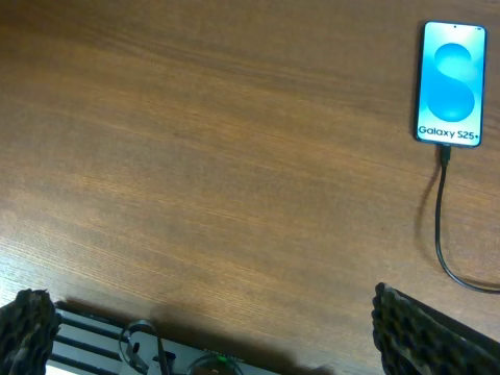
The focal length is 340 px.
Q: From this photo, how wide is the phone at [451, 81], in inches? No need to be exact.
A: About 3 in
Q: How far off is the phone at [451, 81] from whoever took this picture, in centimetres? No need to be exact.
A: About 41 cm
